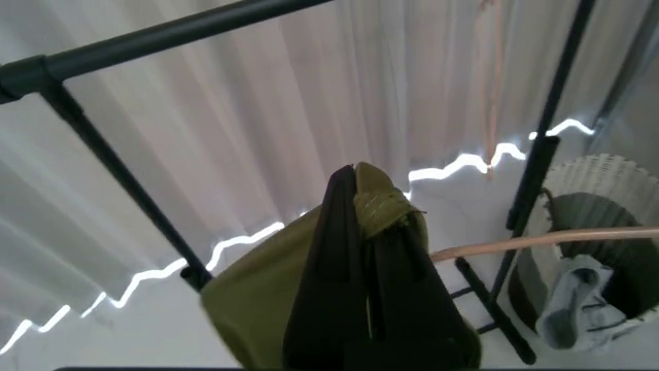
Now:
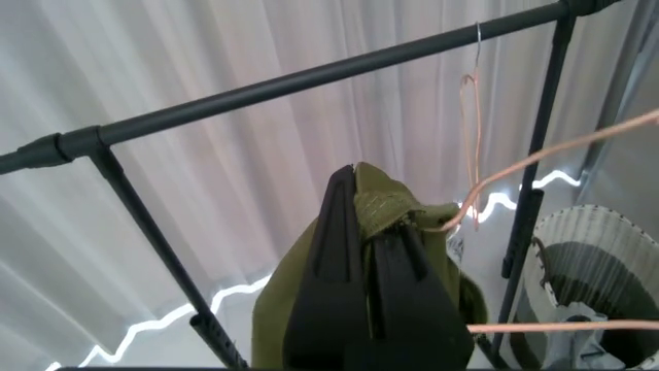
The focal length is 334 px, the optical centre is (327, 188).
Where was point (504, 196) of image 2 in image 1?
[512, 146]
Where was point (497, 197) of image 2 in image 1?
[505, 147]
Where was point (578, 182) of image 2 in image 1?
[592, 131]
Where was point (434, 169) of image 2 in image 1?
[440, 117]
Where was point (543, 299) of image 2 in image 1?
[547, 251]
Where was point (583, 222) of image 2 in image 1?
[595, 172]
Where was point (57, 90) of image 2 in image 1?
[19, 23]
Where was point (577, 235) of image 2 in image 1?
[587, 186]
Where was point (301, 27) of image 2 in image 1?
out of view
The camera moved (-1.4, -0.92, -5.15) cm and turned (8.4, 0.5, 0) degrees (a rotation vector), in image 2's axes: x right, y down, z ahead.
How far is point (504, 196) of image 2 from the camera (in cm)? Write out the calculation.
In image 1: (512, 146)
Lens distortion: small
Corrected for the turn = (512, 146) rotated by (-8.4, -0.5, 0) degrees = (507, 195)
Shift in x = 507 − 504 = 3 px, too small to triangulate
Depth ≈ 161.4 cm
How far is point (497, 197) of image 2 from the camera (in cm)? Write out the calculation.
In image 1: (505, 147)
Lens distortion: small
Corrected for the turn = (505, 147) rotated by (-8.4, -0.5, 0) degrees = (500, 196)
Shift in x = 500 − 497 = 3 px, too small to triangulate
Depth ≈ 161.7 cm
